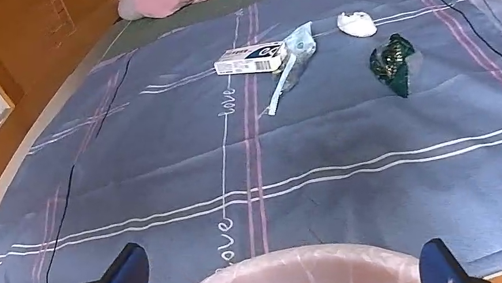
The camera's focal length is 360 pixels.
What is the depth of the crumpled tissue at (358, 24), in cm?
56.3
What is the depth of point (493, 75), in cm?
39.0
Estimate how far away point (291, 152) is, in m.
0.412
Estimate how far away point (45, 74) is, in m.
0.765
